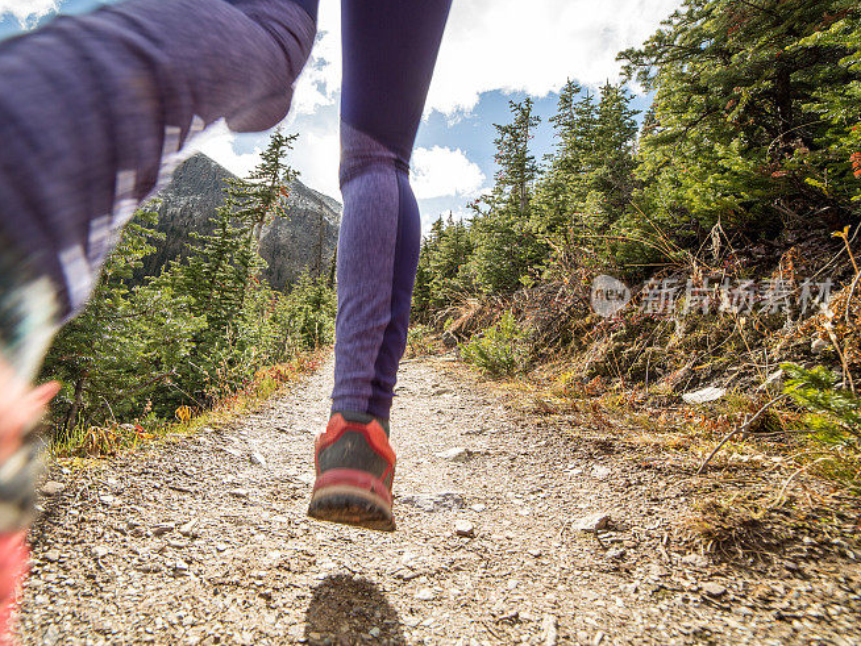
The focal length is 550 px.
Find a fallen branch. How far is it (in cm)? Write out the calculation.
Position in the image: (735, 433)
Edge pixels: (697, 470), (780, 397)
Span in the image = sqrt((780 - 697)**2 + (470 - 397)**2) = 111 px
Actual span ~ 21.9 cm
Distance from the camera = focal length * actual span / span in the image = 550 * 21.9 / 111 = 108.5 cm
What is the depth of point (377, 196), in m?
0.766
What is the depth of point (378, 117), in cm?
77.3
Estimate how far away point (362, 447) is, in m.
0.712
